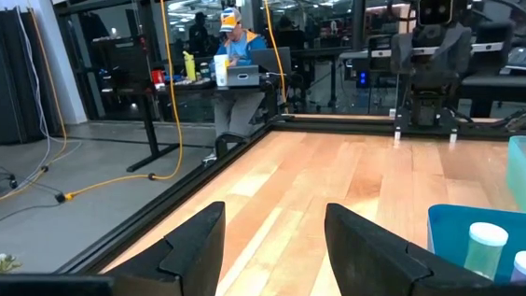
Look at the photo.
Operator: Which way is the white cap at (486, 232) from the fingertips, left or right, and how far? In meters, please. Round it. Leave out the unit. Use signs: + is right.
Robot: 0.19
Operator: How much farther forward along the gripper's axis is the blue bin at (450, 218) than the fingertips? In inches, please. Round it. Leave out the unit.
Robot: 6
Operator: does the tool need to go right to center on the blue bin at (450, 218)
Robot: yes
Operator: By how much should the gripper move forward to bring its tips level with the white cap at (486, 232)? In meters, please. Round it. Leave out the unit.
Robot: 0.12
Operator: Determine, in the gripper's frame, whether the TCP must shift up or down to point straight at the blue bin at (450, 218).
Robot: down
